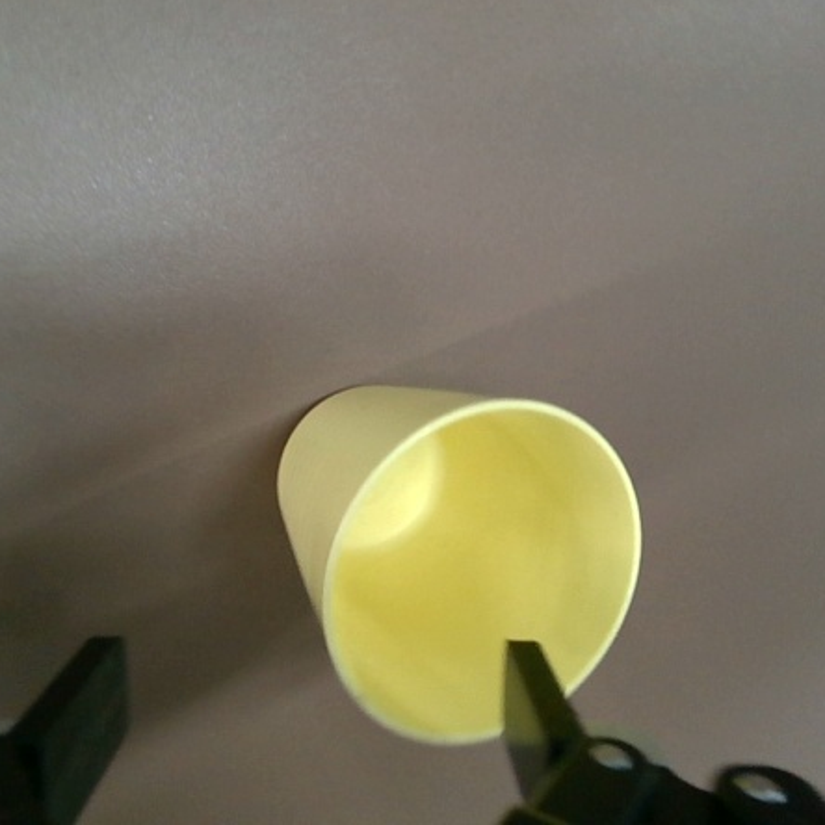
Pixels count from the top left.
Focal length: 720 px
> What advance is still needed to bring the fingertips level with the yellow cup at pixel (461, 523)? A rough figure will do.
Approximately 6 centimeters.
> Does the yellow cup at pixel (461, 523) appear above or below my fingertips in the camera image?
Above.
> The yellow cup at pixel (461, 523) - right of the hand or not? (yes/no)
Yes.
